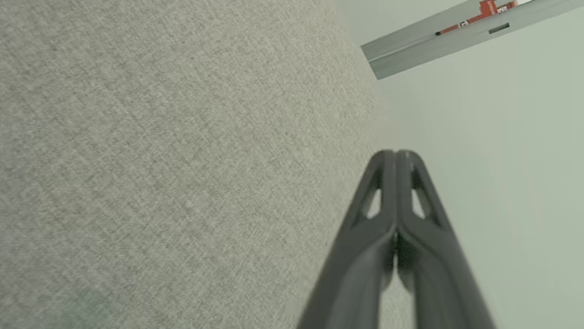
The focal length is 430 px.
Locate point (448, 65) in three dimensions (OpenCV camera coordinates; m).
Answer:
(0.282, -0.181, 0.718)

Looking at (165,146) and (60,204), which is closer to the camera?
(60,204)

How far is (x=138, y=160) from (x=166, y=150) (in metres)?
0.014

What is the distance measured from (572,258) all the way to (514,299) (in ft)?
0.671

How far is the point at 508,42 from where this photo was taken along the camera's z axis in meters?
0.655

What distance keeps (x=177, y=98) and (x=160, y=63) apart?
17mm

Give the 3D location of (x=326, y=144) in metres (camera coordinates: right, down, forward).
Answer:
(0.025, -0.014, 0.297)

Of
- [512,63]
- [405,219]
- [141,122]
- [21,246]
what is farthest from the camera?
[512,63]

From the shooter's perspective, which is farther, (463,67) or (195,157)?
(463,67)

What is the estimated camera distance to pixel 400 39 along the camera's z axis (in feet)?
2.376

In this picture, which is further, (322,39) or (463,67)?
(463,67)

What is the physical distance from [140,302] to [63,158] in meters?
0.058

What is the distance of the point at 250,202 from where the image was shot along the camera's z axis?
8.83 inches

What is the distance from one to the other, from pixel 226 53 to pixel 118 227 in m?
0.111

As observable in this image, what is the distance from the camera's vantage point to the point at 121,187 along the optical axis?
175 mm

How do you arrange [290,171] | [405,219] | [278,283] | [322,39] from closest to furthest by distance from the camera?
[405,219] → [278,283] → [290,171] → [322,39]

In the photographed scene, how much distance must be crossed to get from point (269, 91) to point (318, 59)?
8.2 centimetres

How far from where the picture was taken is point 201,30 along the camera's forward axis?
0.751 ft

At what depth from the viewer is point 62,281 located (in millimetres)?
154

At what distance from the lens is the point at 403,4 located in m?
0.684

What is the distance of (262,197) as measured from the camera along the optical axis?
232 mm

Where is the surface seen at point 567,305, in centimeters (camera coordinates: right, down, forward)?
(70.1, 37.1, 97.6)

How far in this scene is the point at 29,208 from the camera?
151 mm
